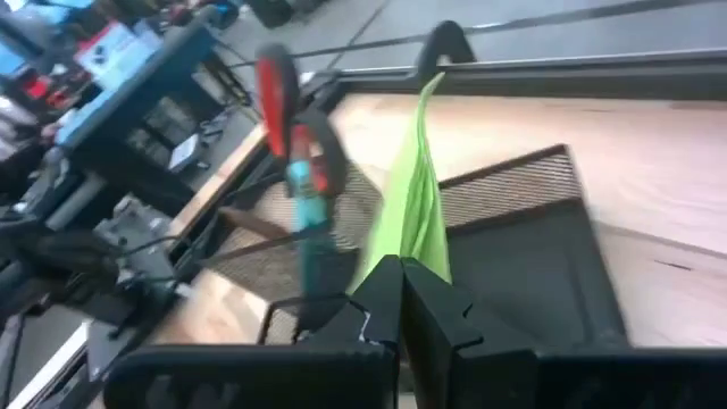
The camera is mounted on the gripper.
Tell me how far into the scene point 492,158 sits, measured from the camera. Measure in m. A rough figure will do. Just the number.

0.28

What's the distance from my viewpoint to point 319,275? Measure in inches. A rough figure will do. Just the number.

9

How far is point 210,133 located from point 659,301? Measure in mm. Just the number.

3686

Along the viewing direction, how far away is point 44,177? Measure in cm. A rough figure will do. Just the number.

87

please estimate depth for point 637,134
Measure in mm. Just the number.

224

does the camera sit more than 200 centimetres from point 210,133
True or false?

true

